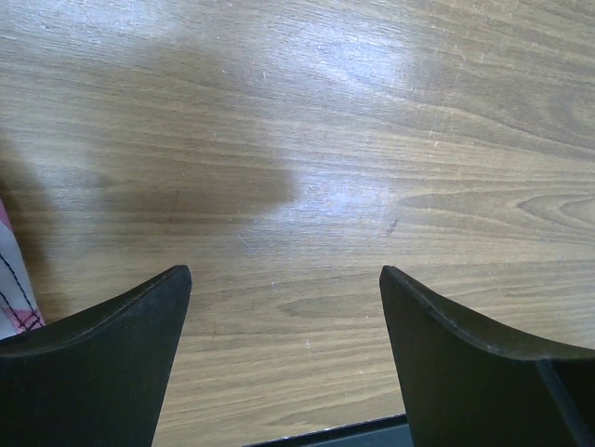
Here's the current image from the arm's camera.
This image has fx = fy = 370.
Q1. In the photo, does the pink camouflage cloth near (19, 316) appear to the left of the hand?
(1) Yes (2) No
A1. 1

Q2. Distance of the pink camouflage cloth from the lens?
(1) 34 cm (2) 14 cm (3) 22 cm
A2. 2

